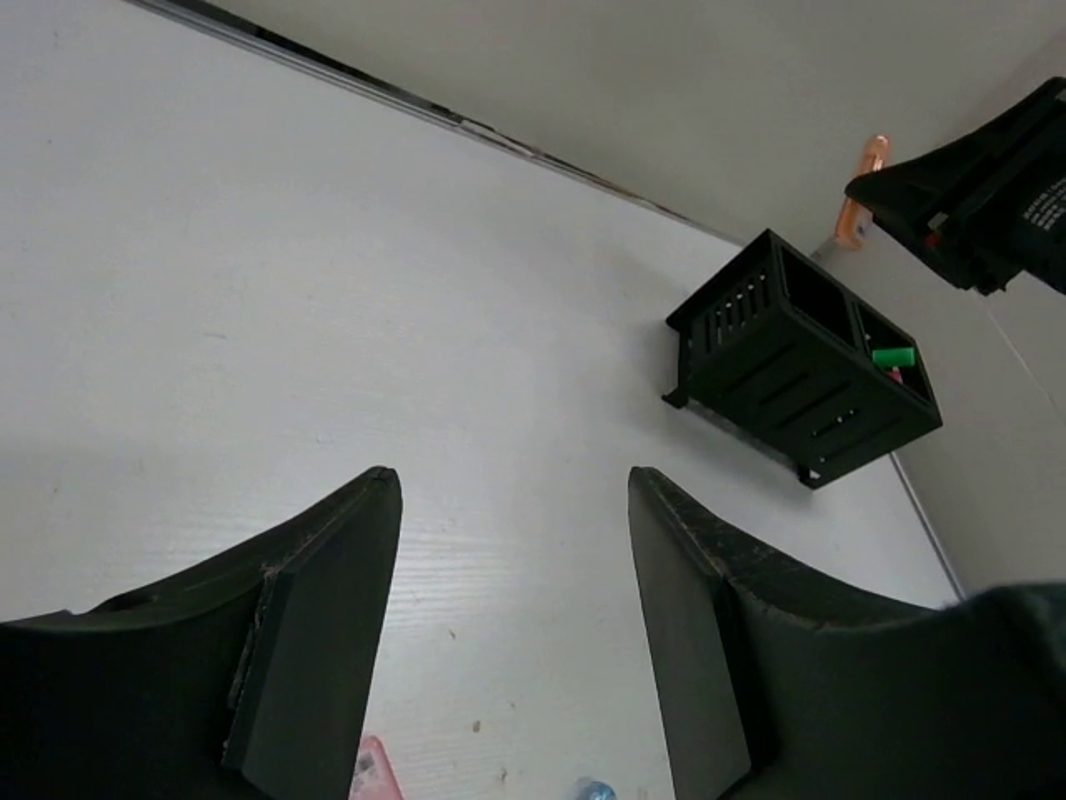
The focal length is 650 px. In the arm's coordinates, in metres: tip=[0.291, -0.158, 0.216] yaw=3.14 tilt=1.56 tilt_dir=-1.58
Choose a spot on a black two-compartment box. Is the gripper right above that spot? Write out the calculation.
Black two-compartment box: pixel (778, 340)
Spot straight below the gripper: (284, 690)
Error right in the image ≈ 0.276 m
Error up in the image ≈ 0.260 m
Image right, in the arm's axes = (cos(yaw), sin(yaw)) = (cos(3.14), sin(3.14)) = (-1.000, 0.002)
Image up, in the arm's axes = (-sin(yaw), cos(yaw)) = (-0.002, -1.000)
Move = error right · image right + error up · image up = 0.276 · (-1.000, 0.002) + 0.260 · (-0.002, -1.000) = (-0.277, -0.259) m
Goal = tip + move = (0.291, -0.158) + (-0.277, -0.259) = (0.014, -0.417) m
Length of the move = √((-0.277)² + (-0.259)²) = 0.379 m
Lined up (within 0.02 m)? 0.379 ≥ 0.02, so no
